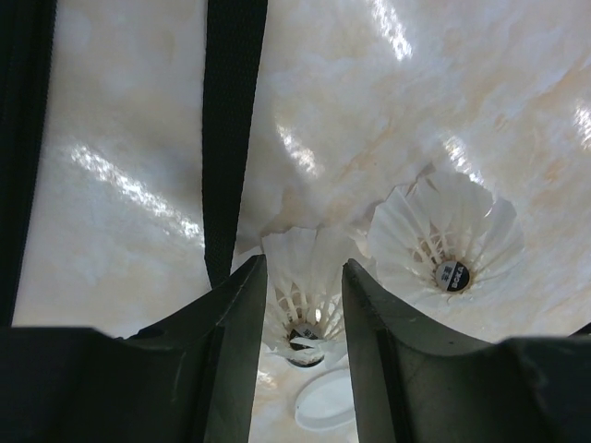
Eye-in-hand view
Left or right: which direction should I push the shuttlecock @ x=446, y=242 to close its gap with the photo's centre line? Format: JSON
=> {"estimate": "left"}
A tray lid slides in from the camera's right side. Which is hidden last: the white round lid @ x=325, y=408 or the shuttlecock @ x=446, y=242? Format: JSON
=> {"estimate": "the white round lid"}
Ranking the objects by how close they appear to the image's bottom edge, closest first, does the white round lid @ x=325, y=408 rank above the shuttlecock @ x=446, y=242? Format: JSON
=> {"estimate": "yes"}
